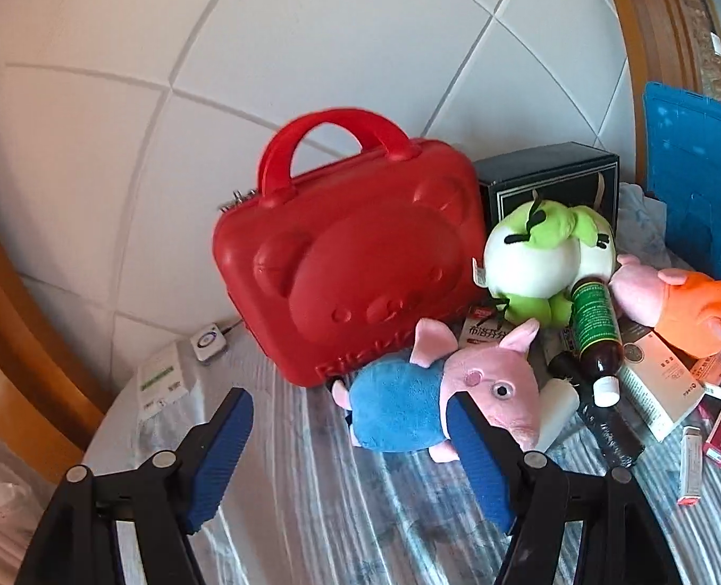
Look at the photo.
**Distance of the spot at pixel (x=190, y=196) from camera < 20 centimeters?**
No

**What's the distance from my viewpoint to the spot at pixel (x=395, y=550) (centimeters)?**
Approx. 21.7 centimeters

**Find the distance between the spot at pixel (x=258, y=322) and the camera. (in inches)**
Approx. 12.6 inches

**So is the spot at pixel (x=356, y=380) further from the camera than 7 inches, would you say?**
Yes

